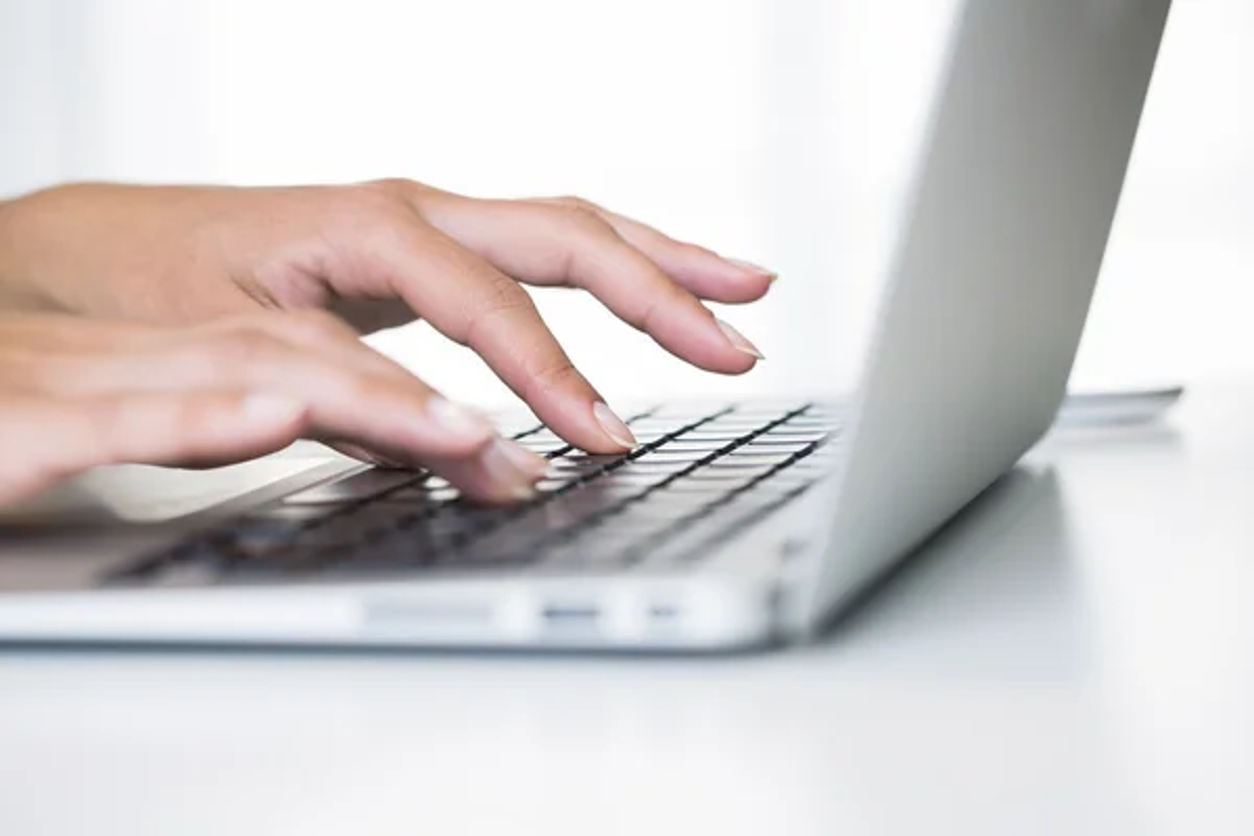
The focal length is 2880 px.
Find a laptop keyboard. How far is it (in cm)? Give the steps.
Pixel: (548, 529)
Endpoints: (103, 579), (830, 448)
Apparent size = sqrt((830 - 103)^2 + (579 - 448)^2) = 739 px
Real size ≈ 14.0 cm
Depth = focal length * real size / apparent size = 2880 * 14.0 / 739 = 54.6 cm
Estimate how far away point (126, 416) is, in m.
0.55
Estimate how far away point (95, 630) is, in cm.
50.0
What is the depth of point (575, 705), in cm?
46.1
